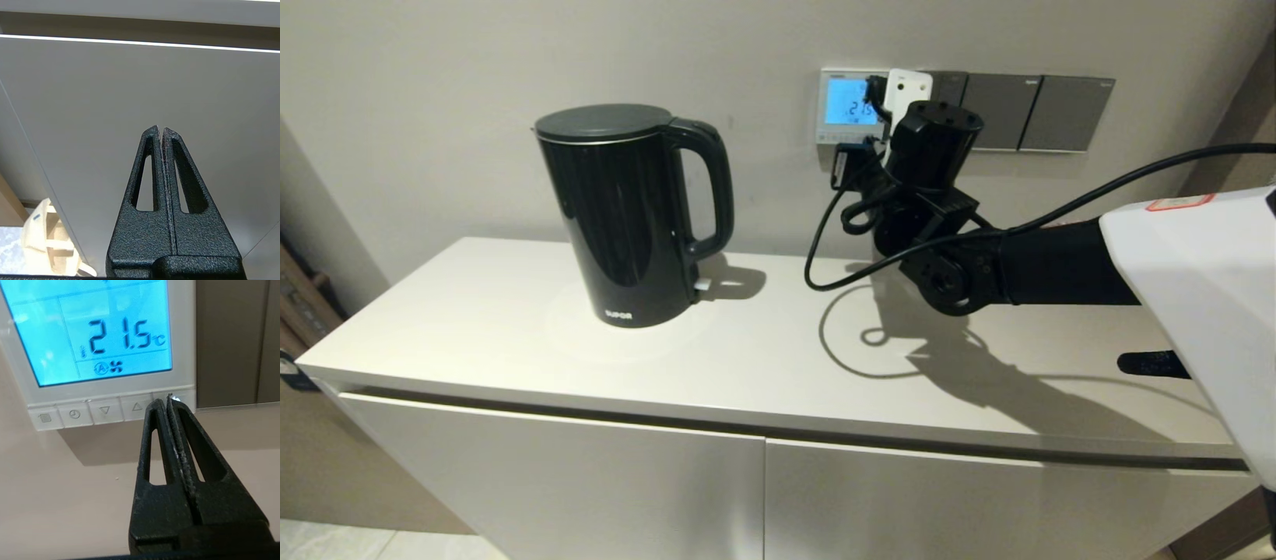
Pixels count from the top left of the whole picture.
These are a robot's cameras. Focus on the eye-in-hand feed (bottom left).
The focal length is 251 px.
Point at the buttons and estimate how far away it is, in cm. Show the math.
Location: (112, 410)
Endpoints: (91, 414), (121, 409)
Apparent span = √((121 − 91)² + (414 − 409)²) = 30 px
Physical span ≈ 1.6 cm
Depth = focal length × physical span ÷ apparent span = 251 × 1.6 ÷ 30 = 13.4 cm
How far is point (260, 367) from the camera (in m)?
0.119
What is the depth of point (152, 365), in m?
0.117
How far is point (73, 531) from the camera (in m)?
0.226
